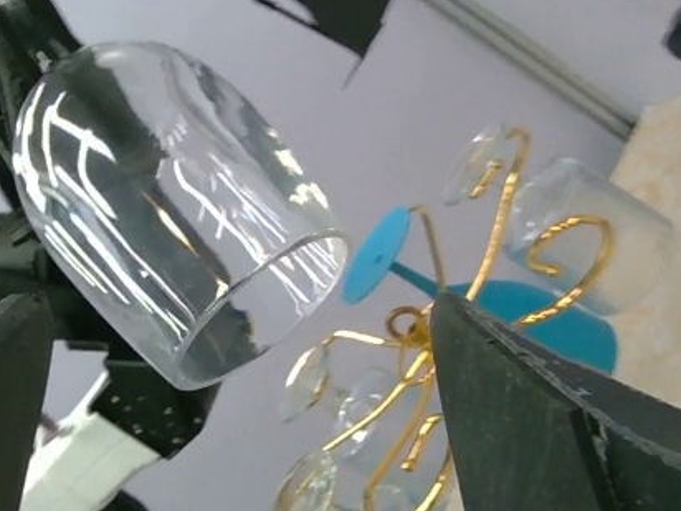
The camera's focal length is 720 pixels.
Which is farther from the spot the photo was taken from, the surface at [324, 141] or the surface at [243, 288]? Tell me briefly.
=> The surface at [324, 141].
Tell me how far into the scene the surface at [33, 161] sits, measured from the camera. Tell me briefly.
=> 176 mm.
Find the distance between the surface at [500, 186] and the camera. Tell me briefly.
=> Approximately 418 mm.
